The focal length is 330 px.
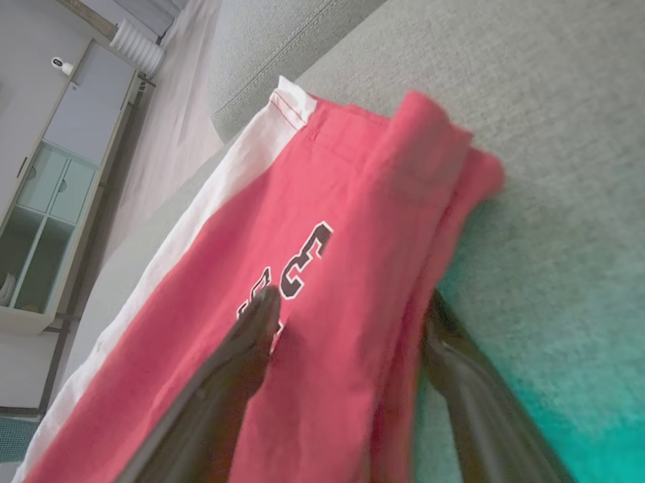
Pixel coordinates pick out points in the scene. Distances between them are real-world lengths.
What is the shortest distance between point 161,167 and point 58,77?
1529 millimetres

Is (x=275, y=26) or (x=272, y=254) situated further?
(x=275, y=26)

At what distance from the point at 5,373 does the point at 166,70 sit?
2331 millimetres

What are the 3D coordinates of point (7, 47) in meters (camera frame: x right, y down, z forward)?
(-2.139, -1.321, 2.362)

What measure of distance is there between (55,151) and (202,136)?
3.776 feet

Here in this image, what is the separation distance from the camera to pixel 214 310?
14.7 centimetres

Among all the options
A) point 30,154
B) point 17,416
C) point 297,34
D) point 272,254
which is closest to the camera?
point 272,254

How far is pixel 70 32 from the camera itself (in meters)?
2.757

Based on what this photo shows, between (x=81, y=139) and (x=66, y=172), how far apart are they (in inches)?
10.66

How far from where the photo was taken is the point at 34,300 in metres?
1.754

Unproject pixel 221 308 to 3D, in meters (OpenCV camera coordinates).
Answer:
(-0.043, 0.029, 0.145)

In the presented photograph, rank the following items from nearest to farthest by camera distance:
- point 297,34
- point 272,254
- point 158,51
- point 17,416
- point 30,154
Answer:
point 272,254 → point 297,34 → point 17,416 → point 30,154 → point 158,51

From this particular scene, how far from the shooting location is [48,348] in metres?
1.890

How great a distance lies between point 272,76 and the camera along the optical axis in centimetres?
40.4

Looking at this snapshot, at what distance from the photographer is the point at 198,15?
2.656m

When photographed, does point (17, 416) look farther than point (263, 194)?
Yes

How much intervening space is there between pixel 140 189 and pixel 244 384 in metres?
2.186

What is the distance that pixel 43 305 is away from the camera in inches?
69.77

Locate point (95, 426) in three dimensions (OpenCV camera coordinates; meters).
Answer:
(-0.101, 0.083, 0.146)

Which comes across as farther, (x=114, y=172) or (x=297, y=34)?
(x=114, y=172)

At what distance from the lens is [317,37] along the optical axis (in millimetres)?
366

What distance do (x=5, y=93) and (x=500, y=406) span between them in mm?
3168

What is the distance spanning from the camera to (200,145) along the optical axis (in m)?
1.517
